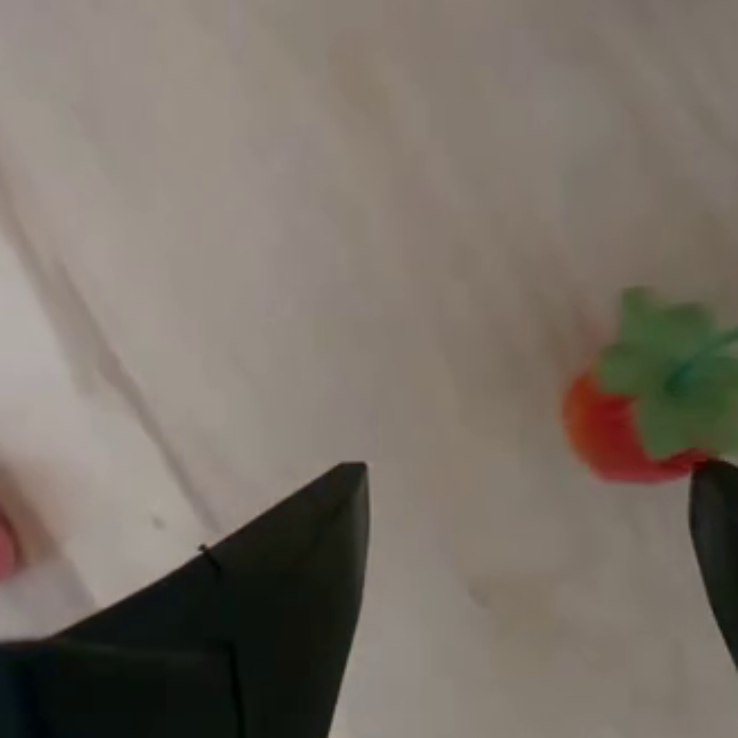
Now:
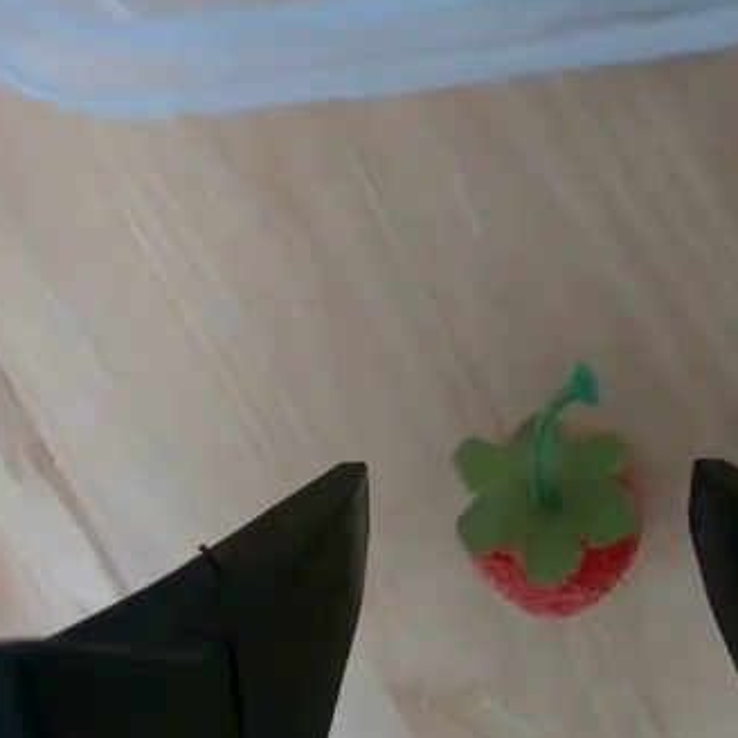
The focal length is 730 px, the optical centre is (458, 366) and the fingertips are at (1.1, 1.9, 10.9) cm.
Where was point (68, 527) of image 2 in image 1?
[142, 441]
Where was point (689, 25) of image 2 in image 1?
out of view
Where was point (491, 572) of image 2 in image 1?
[582, 450]
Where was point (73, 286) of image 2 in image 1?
[145, 197]
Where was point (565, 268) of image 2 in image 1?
[646, 157]
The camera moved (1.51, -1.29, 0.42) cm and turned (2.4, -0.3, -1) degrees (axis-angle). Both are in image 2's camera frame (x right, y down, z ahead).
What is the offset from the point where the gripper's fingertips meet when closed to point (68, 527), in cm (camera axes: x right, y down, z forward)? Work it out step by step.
In image 1: (142, 441)
Lens distortion: small
Without the rotation = (142, 441) rotated by (-2.4, 0.3, 1) degrees = (143, 466)
Shift in x = 143 - 68 = 75 px
Pixels from centre = 143 - 458 = -315 px
Depth = (focal length × move right - pixels from centre × move ahead) / shift = (730 × 1.51 - (-315) × 0.42) / 75 = (1102.3 - (-132.3)) / 75 = 1234.6 / 75 = 16.5 cm
Right of the camera = (x - centre x) × depth / focal length = (68 - 458) × 16.5 / 730 = -8.8 cm
Down from the camera = (y - centre y) × depth / focal length = (527 - 366) × 16.5 / 730 = 3.6 cm
Offset = (right, down, depth) - fingertips = (-8.8, 3.6, 16.5) - (1.1, 1.9, 10.9) = (-9.9, 1.7, 5.6) cm
Would closing now pinch that exact spot? no
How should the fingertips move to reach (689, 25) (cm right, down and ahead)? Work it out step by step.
In image 1: out of view, so can't triangulate
Estimated depth ≈ 9.9 cm
Right of the camera = (x - centre x) × depth / focal length = (689 - 458) × 9.9 / 730 = 3.1 cm
Down from the camera = (y - centre y) × depth / focal length = (25 - 366) × 9.9 / 730 = -4.6 cm
Offset = (right, down, depth) - fingertips = (3.1, -4.6, 9.9) - (1.1, 1.9, 10.9) = (2.0, -6.5, -1.0) cm
Would closing now pinch that exact spot? no
